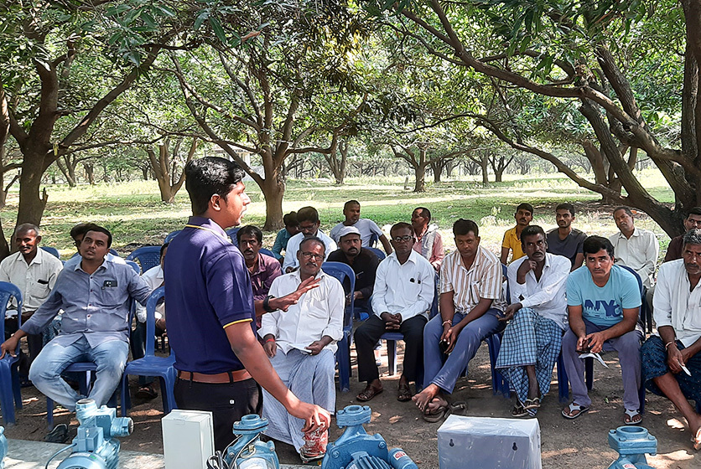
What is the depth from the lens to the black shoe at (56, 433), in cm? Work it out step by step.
Edges: (44, 437), (67, 437)
Physical span across the view ≈ 15.6 cm
Span in the image = 67 − 44 = 23 px
Focal length ≈ 650 px
Distance from the camera = focal length × physical span / span in the image = 650 × 15.6 / 23 = 440.9 cm
